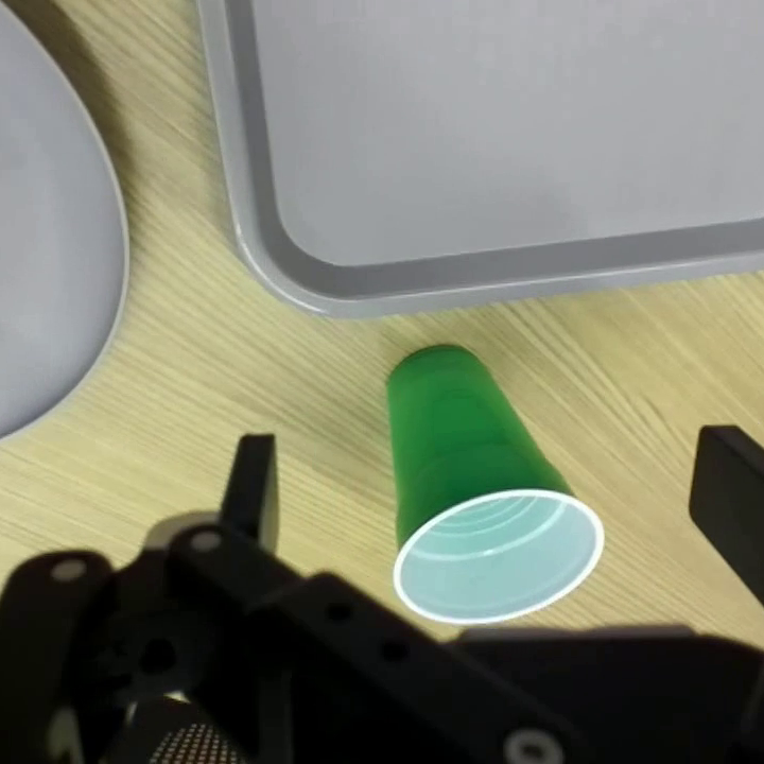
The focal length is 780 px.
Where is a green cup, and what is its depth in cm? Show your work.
Pixel: (500, 537)
Opposite edges: (396, 487), (563, 481)
Apparent size = √((563 − 396)² + (487 − 481)²) = 167 px
Actual size ≈ 7.3 cm
Depth = focal length × actual size ÷ apparent size = 780 × 7.3 ÷ 167 = 34.1 cm
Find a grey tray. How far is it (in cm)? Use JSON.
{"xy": [486, 150], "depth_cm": 33.7}
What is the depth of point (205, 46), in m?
0.289
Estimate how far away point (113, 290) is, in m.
0.353
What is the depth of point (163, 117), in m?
0.312
